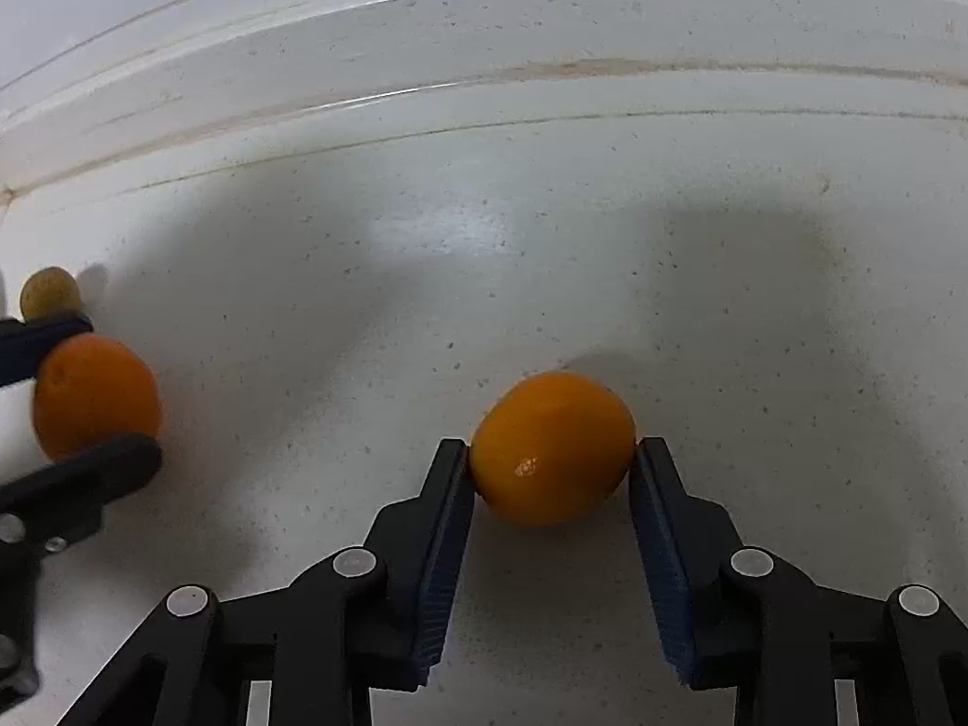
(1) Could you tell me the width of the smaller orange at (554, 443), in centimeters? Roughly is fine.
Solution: Around 3 centimeters
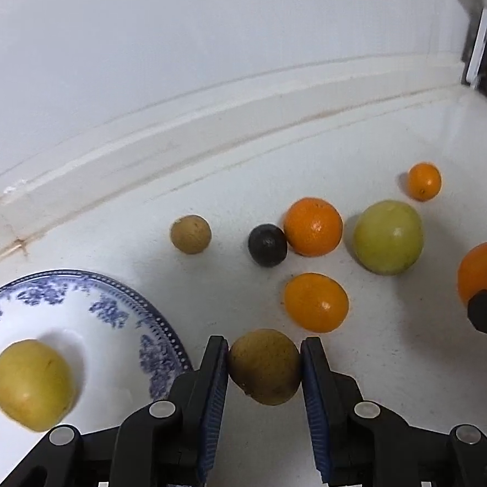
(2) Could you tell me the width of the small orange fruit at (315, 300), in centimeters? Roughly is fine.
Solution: Around 4 centimeters
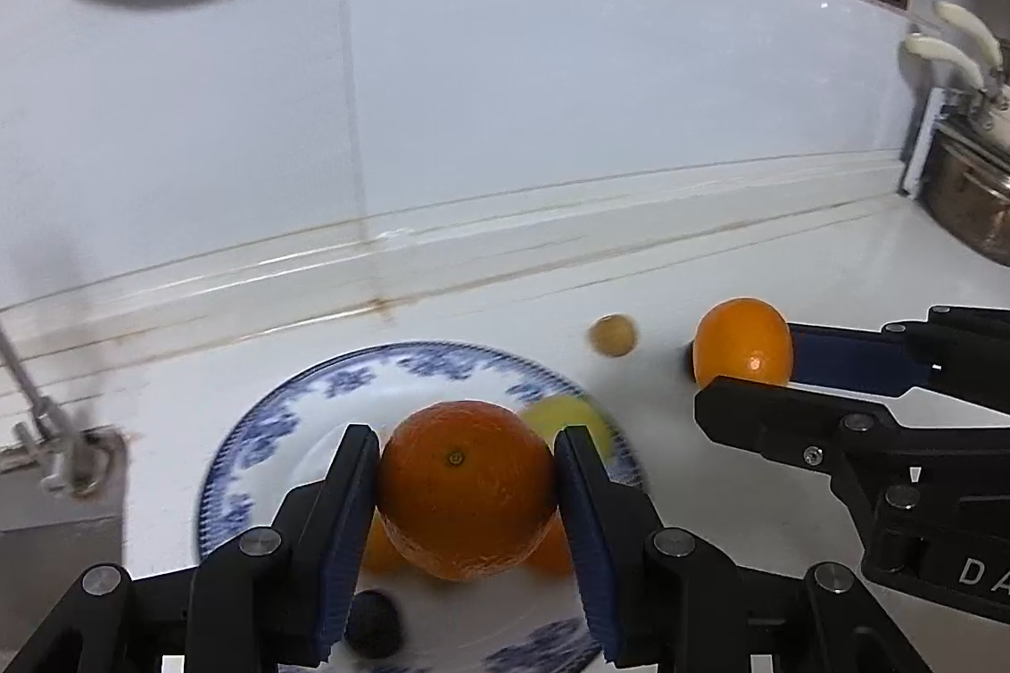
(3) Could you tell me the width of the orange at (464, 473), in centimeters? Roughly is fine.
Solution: Around 4 centimeters
